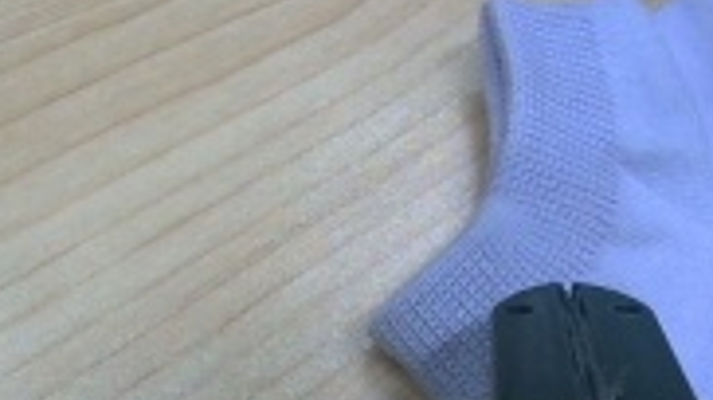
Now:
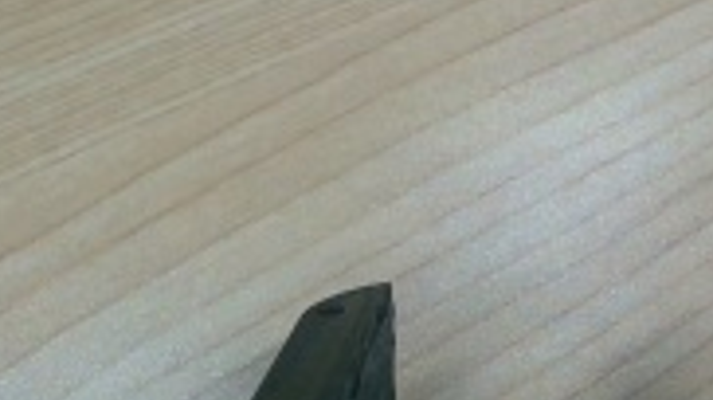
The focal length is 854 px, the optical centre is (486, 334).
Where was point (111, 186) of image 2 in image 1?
out of view
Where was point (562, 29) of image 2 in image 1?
[153, 75]
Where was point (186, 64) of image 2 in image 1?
out of view
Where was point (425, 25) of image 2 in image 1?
out of view
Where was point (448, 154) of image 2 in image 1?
out of view
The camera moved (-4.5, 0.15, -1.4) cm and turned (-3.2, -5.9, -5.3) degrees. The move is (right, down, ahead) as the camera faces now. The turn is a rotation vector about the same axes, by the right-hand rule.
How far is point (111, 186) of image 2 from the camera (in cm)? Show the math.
Same point in image 1: out of view, so can't triangulate
Depth ≈ 12.3 cm
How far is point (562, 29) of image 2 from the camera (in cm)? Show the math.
Same point in image 1: (153, 75)
Lens distortion: small
Without the rotation = (153, 75) rotated by (3.2, 5.9, 5.3) degrees = (272, 6)
Shift in x = 272 - 562 = -290 px
Pixels from centre = 272 - 486 = -214 px
Depth = (focal length · move right - pixels from centre · move ahead) / shift = (854 · (-4.5) - (-214) · (-1.4)) / (-290) = (-3843 - 299.6) / (-290) = -4142.6 / (-290) = 14.3 cm
